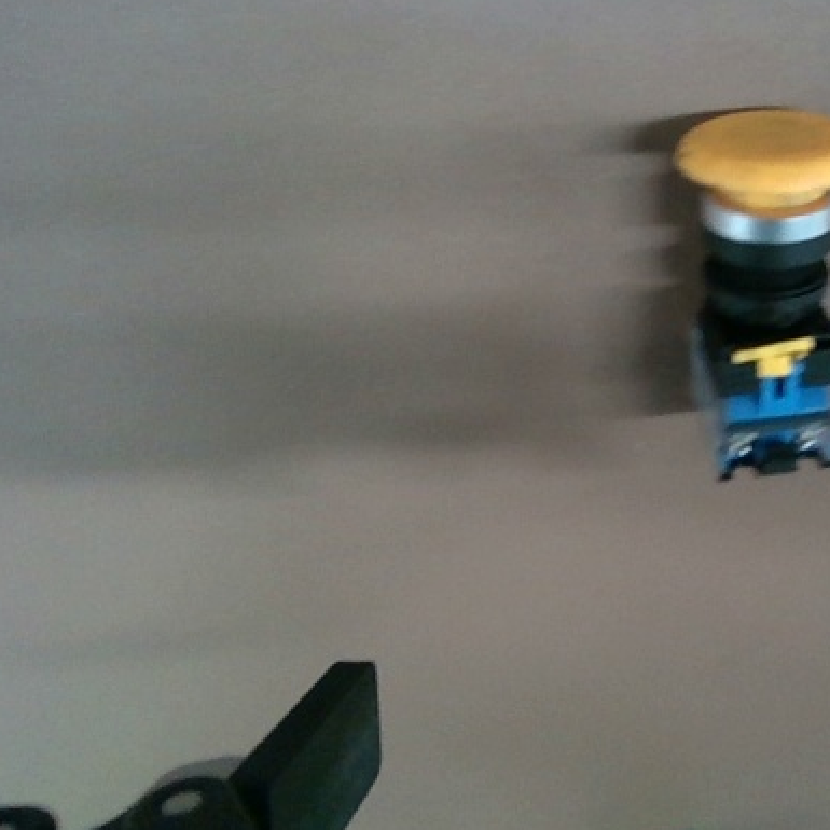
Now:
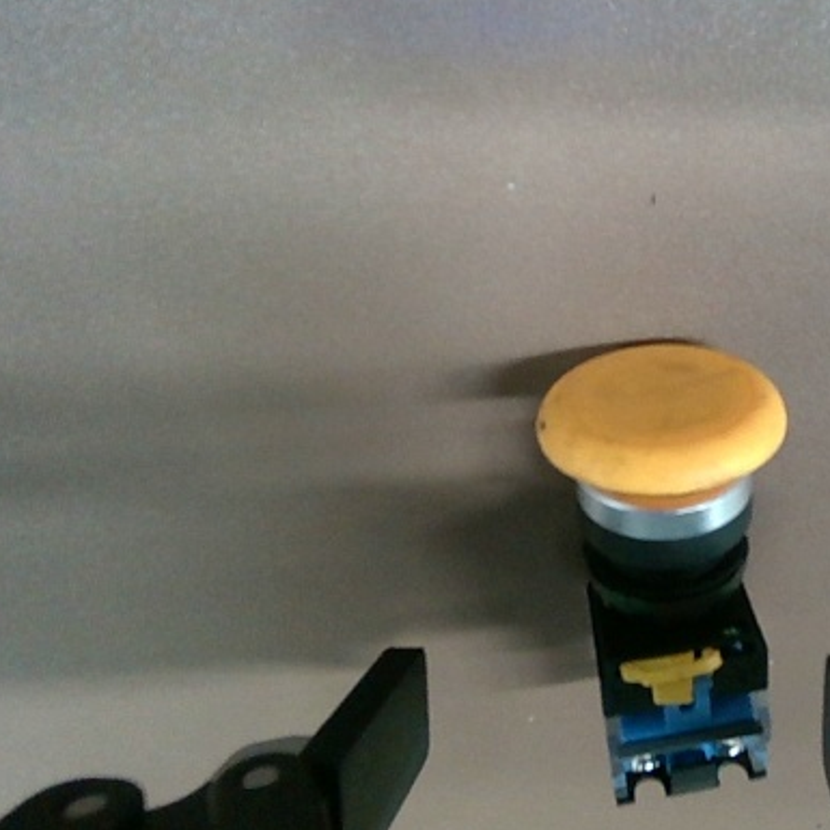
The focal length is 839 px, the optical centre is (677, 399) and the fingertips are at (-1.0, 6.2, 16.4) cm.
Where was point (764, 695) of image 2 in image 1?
out of view
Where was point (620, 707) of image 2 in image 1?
[728, 391]
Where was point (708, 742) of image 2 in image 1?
[793, 429]
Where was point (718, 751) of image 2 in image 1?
[799, 444]
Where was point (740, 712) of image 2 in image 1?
[819, 405]
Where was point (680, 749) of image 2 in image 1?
[771, 434]
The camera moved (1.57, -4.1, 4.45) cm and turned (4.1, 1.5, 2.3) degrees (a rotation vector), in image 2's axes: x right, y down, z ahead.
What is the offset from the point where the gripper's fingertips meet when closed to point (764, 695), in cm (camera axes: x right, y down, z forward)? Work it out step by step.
Same point in image 1: out of view, so can't triangulate
Estimated depth: about 14.8 cm
Right of the camera = (x - centre x) * depth / focal length = (764 - 677) * 14.8 / 839 = 1.5 cm
Down from the camera = (y - centre y) * depth / focal length = (695 - 399) * 14.8 / 839 = 5.2 cm
From the fingertips = (right, down, depth) - fingertips = (1.5, 5.2, 14.8) - (-1.0, 6.2, 16.4) = (2.5, -1.0, -1.6) cm
Between the fingers? maybe
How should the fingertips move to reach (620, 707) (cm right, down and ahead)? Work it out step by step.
Same point in image 1: (728, 391)
Lens distortion: small
Without the rotation = (728, 391) rotated by (-4.1, -1.5, -2.3) degrees = (707, 449)
Parallax in y = 449 - 707 = -258 px
Pixels from centre = 449 - 399 = 50 px
Depth = (focal length * move down - pixels from centre * move ahead) / parallax = (839 * (-4.1) - 50 * 4.45) / (-258) = (-3439.9 - 222.5) / (-258) = -3662.4 / (-258) = 14.2 cm
Right of the camera = (x - centre x) * depth / focal length = (620 - 677) * 14.2 / 839 = -1.0 cm
Down from the camera = (y - centre y) * depth / focal length = (707 - 399) * 14.2 / 839 = 5.2 cm
From the fingertips = (right, down, depth) - fingertips = (-1.0, 5.2, 14.2) - (-1.0, 6.2, 16.4) = (0.0, -1.0, -2.2) cm
Between the fingers? maybe
